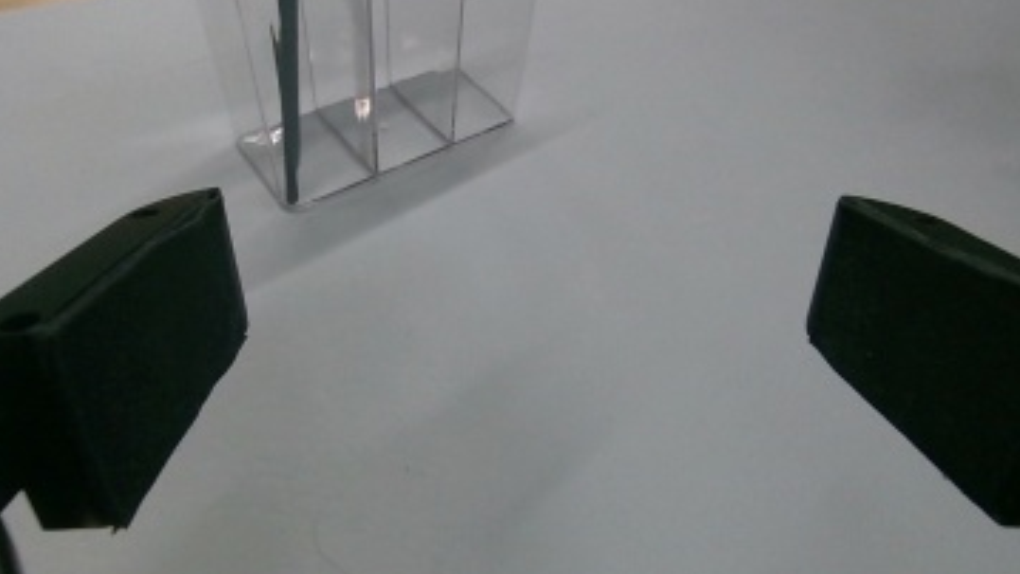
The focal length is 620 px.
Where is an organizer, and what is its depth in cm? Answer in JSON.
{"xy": [410, 12], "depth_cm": 22.6}
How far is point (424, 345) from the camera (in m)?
0.225
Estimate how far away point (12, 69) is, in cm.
30.3
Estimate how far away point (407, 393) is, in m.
0.212
